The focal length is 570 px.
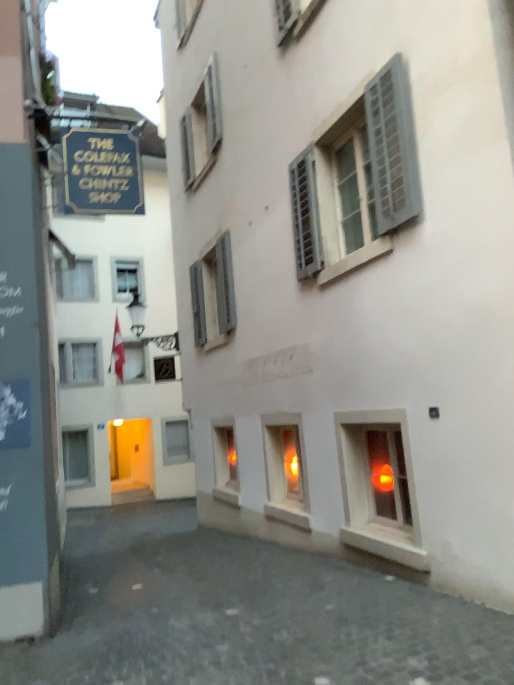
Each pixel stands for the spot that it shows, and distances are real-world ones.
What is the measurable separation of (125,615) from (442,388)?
3.08 metres

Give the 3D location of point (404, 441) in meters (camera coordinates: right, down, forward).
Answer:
(1.28, 0.92, 4.89)

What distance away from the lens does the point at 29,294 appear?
443 cm

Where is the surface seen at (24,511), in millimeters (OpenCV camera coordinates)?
(-1712, 1301, 4180)

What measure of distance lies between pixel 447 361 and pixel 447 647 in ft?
6.29

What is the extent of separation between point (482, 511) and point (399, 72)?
137 inches

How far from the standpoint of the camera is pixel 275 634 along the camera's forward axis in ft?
13.0

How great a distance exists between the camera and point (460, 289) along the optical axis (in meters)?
4.11

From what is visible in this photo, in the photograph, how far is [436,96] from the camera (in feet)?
14.1

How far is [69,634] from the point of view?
13.7ft

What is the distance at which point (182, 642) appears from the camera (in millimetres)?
3881

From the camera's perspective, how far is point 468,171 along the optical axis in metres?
4.03

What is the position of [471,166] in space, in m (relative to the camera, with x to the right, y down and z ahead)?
(1.52, -1.20, 4.00)

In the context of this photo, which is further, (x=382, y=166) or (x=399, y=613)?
(x=382, y=166)

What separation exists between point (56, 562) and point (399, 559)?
284 centimetres

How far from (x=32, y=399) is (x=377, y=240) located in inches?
124

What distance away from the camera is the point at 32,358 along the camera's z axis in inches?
171

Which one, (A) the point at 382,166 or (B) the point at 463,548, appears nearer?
(B) the point at 463,548

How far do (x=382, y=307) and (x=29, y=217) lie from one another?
3.06m

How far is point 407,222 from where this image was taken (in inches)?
182
